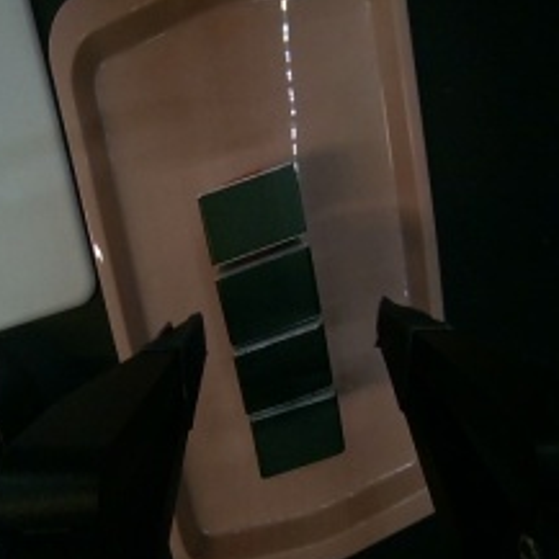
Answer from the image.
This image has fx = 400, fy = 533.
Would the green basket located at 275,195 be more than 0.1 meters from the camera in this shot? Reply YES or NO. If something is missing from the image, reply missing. missing
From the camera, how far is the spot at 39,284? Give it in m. about 0.183 meters
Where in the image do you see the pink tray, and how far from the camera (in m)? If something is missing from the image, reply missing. 122,184, 0.183 meters
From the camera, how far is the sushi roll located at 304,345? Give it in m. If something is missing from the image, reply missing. missing
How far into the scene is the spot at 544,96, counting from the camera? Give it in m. about 0.202 meters
